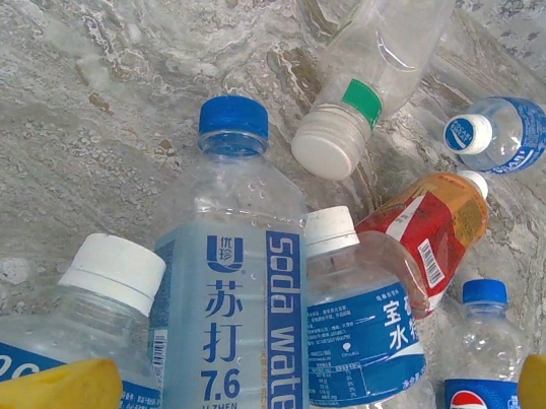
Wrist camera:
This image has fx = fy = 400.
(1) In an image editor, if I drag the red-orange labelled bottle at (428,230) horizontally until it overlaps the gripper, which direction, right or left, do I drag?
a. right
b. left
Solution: b
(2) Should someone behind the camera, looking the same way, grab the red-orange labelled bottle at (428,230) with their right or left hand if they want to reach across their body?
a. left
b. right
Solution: a
